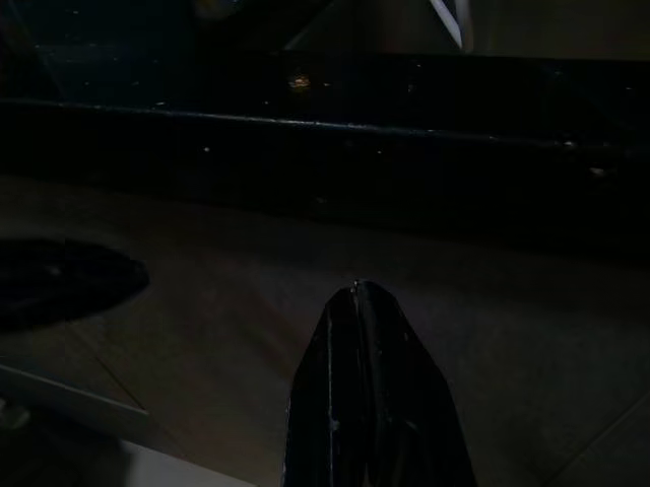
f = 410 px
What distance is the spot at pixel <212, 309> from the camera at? From the lens, the spot at pixel <212, 309> is about 30.0 cm away.
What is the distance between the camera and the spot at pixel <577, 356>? The picture puts the spot at pixel <577, 356> at a depth of 21.2 cm.
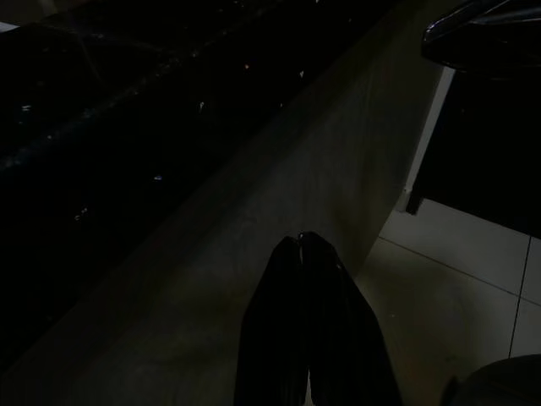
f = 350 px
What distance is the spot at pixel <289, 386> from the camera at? From the lens, the spot at pixel <289, 386> is about 6.8 cm away.
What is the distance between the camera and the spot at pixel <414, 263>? The picture puts the spot at pixel <414, 263> at a depth of 97.6 cm.
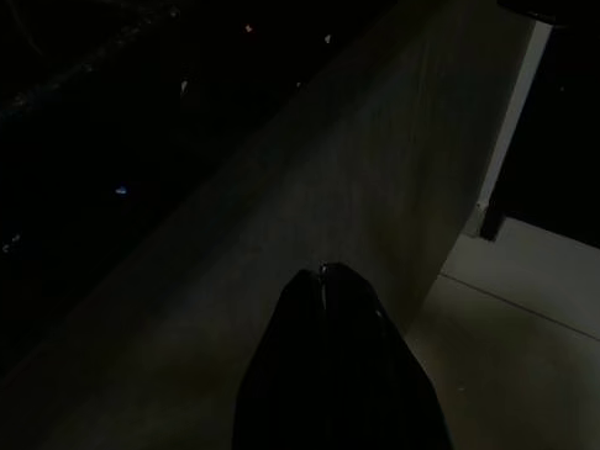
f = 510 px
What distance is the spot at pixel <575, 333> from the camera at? From the lens, the spot at pixel <575, 333> is about 94.7 cm away.
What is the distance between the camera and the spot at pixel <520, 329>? The picture puts the spot at pixel <520, 329> at a depth of 95.6 cm.
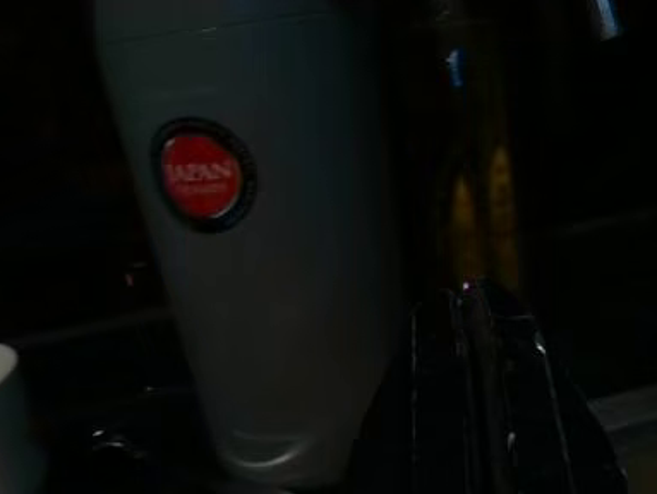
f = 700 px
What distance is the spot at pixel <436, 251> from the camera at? From the lens, the spot at pixel <436, 251> is about 37.6 cm away.
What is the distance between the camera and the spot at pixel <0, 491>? The picture puts the spot at pixel <0, 491> at a depth of 32.5 cm.
